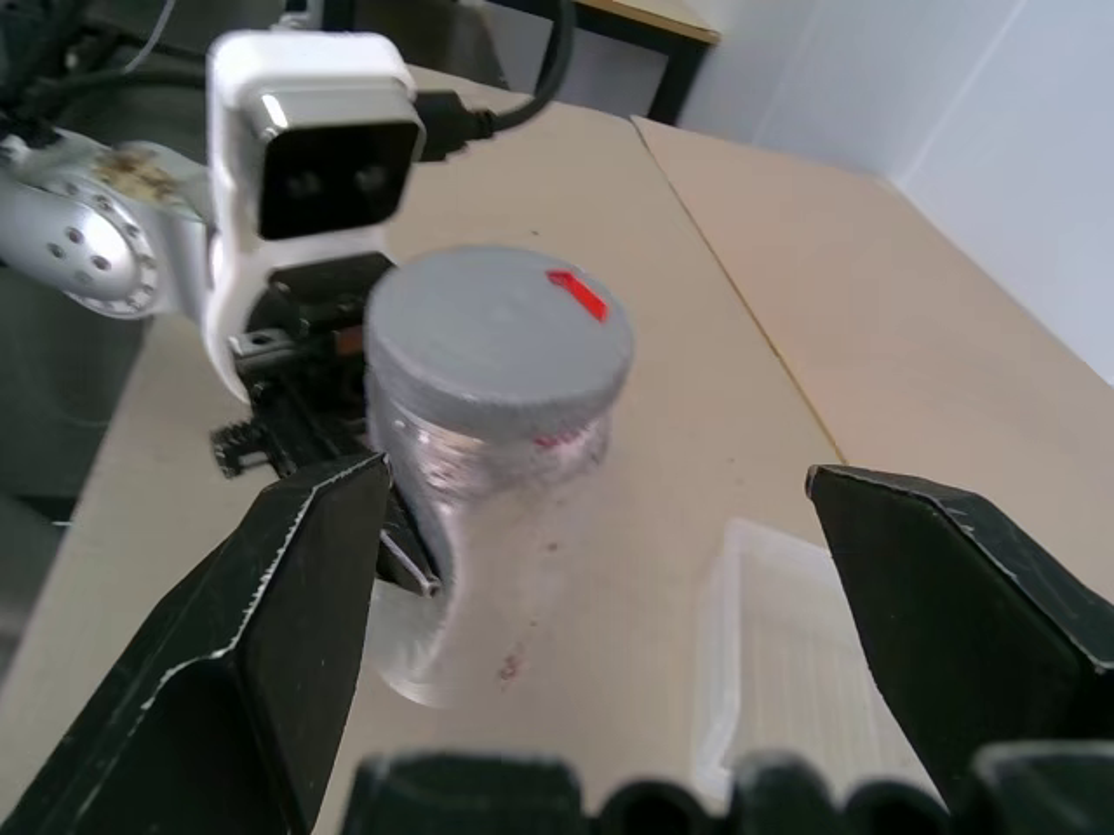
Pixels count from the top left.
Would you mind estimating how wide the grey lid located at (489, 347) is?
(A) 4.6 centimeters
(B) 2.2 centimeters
A
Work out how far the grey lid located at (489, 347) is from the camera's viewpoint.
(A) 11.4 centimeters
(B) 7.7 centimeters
A
